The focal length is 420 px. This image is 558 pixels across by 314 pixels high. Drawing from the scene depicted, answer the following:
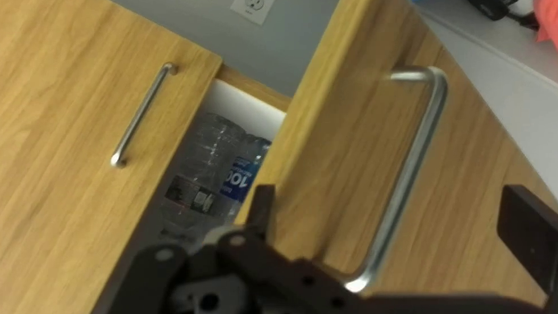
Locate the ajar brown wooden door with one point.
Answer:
[468,197]

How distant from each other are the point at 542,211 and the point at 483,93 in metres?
0.788

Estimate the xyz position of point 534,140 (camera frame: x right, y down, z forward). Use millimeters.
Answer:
(520, -34, 819)

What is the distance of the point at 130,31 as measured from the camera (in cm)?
41.3

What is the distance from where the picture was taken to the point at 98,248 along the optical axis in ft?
1.241

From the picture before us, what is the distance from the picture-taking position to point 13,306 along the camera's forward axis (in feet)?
1.209

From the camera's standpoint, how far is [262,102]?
434 mm

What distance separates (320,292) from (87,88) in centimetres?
37.4

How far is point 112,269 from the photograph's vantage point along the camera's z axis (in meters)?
0.378

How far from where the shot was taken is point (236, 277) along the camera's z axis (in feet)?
0.355

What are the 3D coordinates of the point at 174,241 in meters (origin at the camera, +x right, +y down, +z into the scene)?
(-0.144, 0.116, 0.589)

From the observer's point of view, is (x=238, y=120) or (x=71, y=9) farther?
(x=238, y=120)

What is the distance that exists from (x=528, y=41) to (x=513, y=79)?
91mm

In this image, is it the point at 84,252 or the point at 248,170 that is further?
the point at 248,170

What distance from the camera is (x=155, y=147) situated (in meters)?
0.394

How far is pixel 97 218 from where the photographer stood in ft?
1.250

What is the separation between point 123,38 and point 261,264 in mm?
367

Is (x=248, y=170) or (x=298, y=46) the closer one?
(x=248, y=170)
